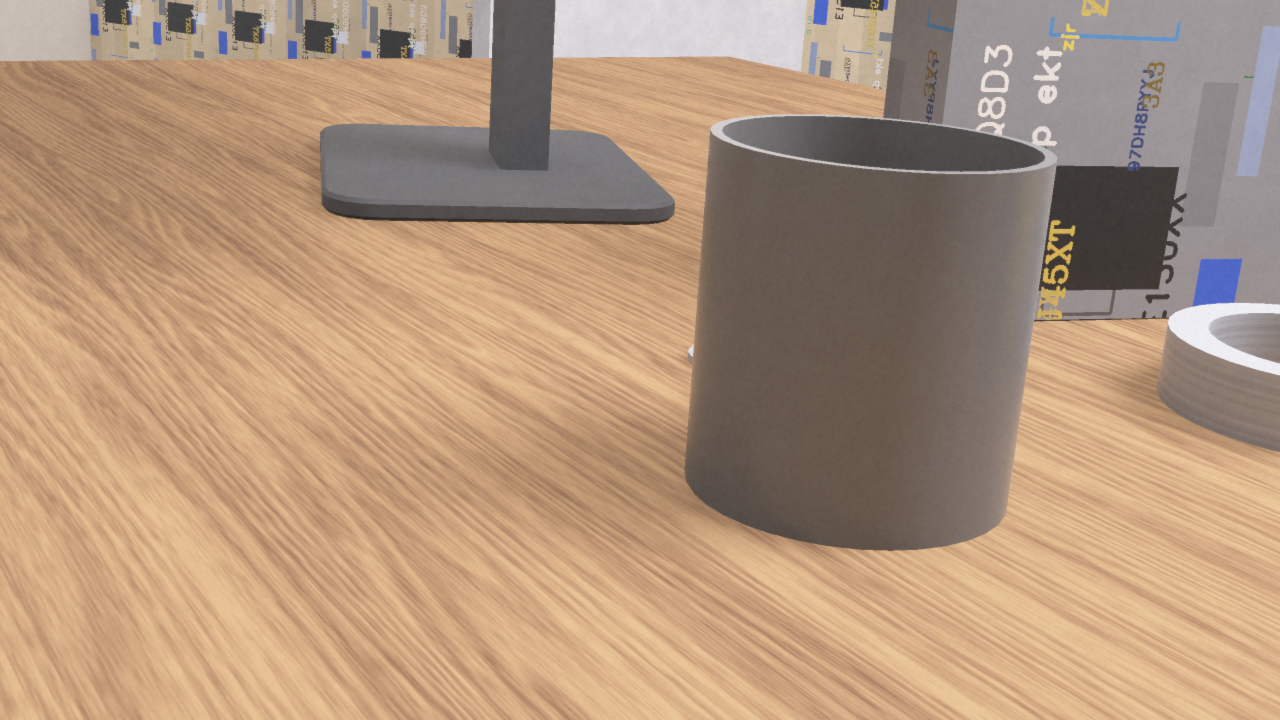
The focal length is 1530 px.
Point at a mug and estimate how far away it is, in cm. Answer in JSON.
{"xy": [864, 326], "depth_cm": 36.6}
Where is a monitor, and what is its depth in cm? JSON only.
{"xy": [498, 165], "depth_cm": 79.7}
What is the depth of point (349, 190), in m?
0.71
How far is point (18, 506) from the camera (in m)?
0.38
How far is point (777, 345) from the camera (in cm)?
37.6
